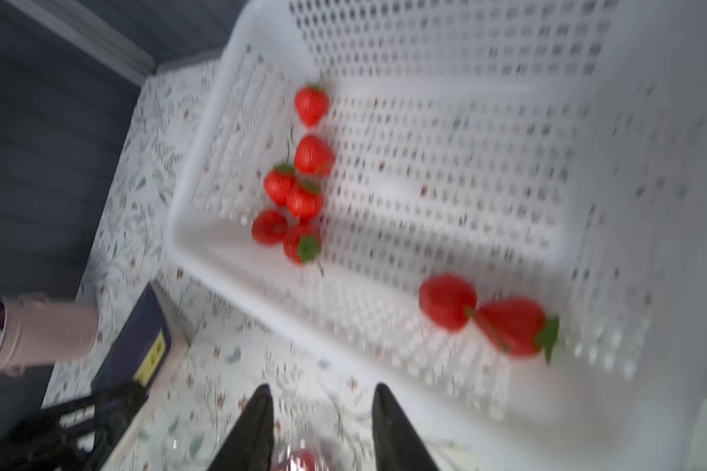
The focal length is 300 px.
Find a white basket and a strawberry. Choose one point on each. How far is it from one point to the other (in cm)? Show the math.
White basket: pixel (543, 126), depth: about 23.7 cm
Strawberry: pixel (316, 158), depth: about 31.3 cm
Gap in the image plane: about 18.1 cm
Depth gap = 31.3 - 23.7 = 7.6 cm
Total distance = sqrt(gap in the image plane^2 + depth gap^2) = sqrt(18.1^2 + 7.6^2) = 19.6 cm
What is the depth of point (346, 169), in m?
0.33
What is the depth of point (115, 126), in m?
0.61
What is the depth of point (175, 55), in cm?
59.7
